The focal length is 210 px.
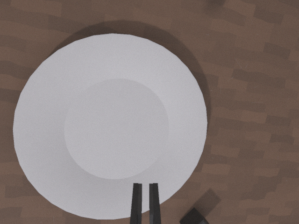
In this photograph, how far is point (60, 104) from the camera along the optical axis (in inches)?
8.83

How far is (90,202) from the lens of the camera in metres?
0.247

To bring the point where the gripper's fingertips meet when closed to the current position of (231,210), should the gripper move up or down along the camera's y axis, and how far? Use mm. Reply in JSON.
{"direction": "down", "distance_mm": 101}

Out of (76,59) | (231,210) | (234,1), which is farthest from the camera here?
(231,210)

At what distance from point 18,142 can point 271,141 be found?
0.326 meters

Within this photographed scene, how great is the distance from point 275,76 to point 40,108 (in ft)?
0.980

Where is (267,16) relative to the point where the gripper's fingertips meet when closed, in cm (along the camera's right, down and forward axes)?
(15.4, -17.1, 14.4)

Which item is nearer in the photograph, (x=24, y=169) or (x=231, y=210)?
(x=24, y=169)

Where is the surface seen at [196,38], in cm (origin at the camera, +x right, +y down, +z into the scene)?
(5.6, -8.8, 25.6)

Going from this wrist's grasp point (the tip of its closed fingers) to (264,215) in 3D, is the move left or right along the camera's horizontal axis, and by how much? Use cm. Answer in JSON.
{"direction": "right", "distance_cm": 18.4}

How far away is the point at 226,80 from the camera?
0.906 feet

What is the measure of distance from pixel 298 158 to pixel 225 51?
212 mm

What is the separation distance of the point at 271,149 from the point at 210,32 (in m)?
0.195

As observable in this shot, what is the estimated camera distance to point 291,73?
29.9 cm

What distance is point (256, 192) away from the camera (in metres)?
0.325

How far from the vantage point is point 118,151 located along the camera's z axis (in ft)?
0.832

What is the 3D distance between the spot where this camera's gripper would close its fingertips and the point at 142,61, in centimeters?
14.6

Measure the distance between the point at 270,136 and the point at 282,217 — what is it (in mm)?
149

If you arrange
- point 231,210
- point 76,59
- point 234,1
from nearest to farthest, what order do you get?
point 76,59 → point 234,1 → point 231,210

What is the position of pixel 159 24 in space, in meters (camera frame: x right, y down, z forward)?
(0.012, -0.100, 0.242)

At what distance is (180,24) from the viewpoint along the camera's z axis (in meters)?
0.247

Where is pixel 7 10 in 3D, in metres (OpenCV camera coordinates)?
(-0.136, -0.097, 0.204)

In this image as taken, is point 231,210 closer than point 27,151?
No

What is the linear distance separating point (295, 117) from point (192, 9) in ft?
0.722

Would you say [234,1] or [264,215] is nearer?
[234,1]

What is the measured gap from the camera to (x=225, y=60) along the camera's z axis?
0.270 metres

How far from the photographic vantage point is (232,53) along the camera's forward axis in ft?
0.890
